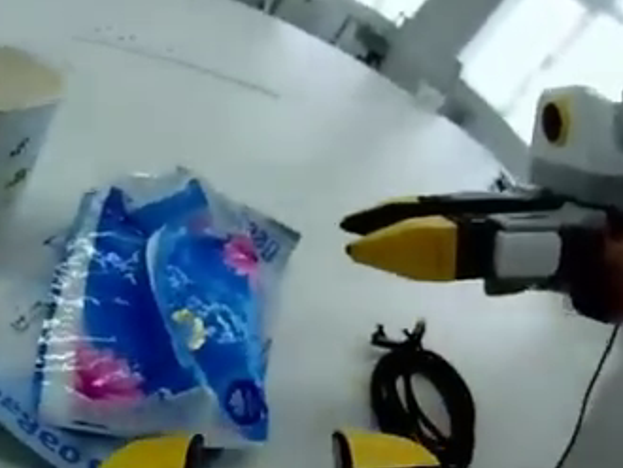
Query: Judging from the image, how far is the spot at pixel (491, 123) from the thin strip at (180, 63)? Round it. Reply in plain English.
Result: The real-world distance between the spot at pixel (491, 123) and the thin strip at (180, 63) is approximately 94 inches.
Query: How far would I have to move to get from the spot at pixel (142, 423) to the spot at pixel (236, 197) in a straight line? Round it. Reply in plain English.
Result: The spot at pixel (142, 423) and the spot at pixel (236, 197) are 8 inches apart.
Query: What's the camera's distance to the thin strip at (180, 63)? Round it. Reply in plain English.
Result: The camera is separated from the thin strip at (180, 63) by 17 inches.
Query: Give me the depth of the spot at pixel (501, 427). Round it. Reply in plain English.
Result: The spot at pixel (501, 427) appears at a camera distance of 13 inches.
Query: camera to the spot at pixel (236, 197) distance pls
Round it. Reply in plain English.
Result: From the lens, the spot at pixel (236, 197) is about 12 inches away.
